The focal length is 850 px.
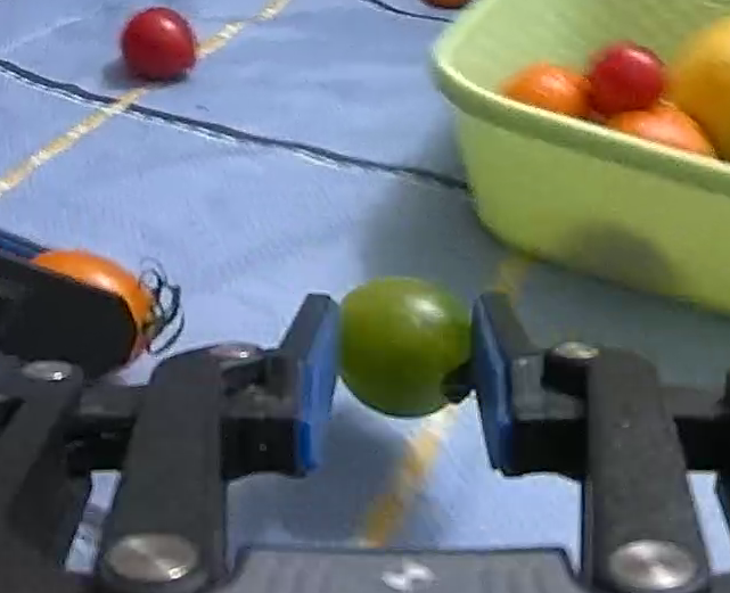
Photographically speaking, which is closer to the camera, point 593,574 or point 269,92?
point 593,574

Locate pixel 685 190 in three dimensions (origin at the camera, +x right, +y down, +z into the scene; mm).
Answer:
(79, -24, 198)

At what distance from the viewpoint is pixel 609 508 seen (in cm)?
7.0

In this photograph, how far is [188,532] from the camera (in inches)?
2.65

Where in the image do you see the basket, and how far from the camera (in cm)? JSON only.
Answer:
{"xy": [696, 232], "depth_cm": 20.8}

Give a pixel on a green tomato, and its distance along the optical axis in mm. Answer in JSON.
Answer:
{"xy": [405, 346], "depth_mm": 146}

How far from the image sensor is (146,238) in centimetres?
24.1

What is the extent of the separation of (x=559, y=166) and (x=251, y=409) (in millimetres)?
137

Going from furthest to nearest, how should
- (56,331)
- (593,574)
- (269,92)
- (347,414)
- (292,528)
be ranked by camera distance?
1. (269,92)
2. (347,414)
3. (292,528)
4. (56,331)
5. (593,574)

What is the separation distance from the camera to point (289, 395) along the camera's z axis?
10.6 cm

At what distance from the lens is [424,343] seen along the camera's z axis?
0.15m

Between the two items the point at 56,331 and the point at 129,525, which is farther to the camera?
the point at 56,331

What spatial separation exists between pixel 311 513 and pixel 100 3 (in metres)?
0.29

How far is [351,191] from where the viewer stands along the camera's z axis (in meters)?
0.27

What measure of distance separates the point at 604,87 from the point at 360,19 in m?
0.18

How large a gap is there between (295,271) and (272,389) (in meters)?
0.13

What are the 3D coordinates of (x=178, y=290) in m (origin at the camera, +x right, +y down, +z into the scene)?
(-0.050, -0.001, 0.224)

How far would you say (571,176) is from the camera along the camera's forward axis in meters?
0.21

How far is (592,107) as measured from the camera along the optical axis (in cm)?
24.7
